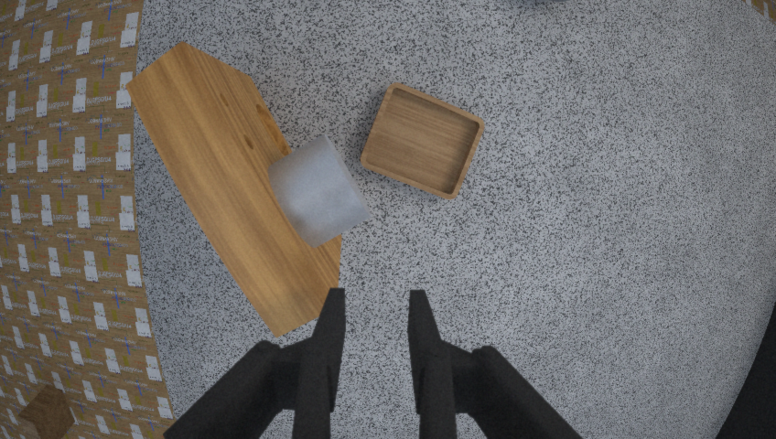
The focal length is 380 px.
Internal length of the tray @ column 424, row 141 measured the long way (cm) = 6.5
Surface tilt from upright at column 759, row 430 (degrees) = 0
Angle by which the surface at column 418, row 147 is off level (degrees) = 0
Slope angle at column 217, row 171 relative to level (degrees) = 0
